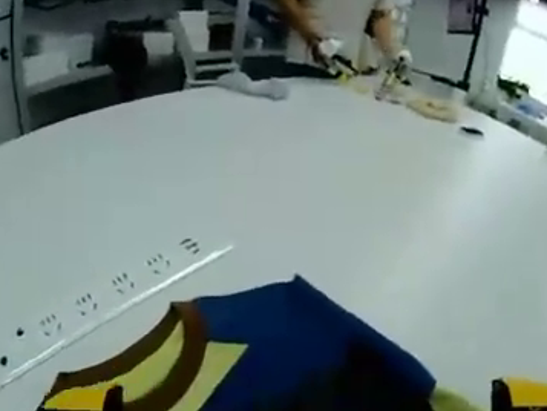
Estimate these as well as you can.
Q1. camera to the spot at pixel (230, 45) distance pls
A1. roughly 87.9 inches

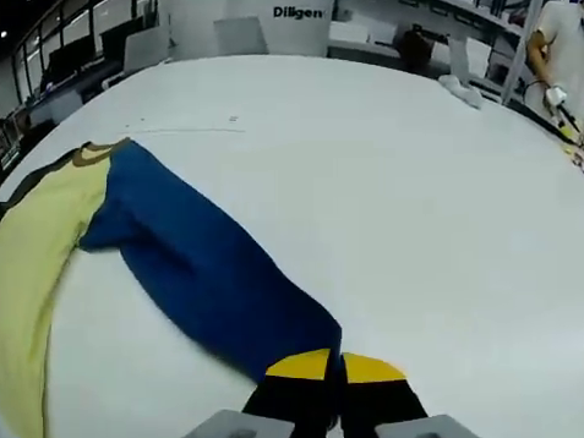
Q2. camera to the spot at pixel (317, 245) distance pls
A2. roughly 8.2 inches

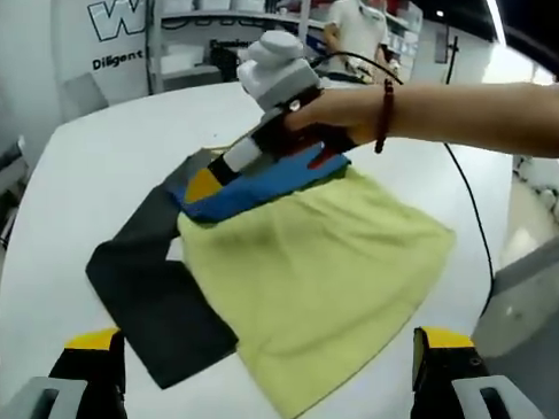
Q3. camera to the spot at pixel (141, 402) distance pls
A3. roughly 5.2 inches

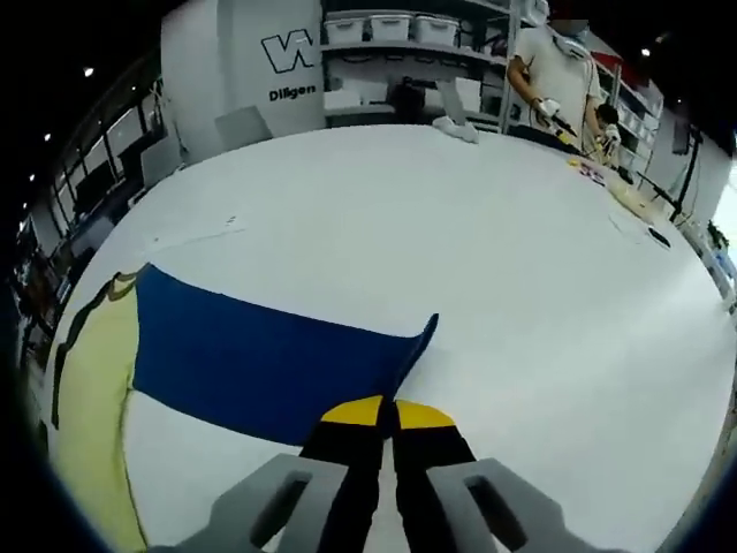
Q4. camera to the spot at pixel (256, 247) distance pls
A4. roughly 10.5 inches

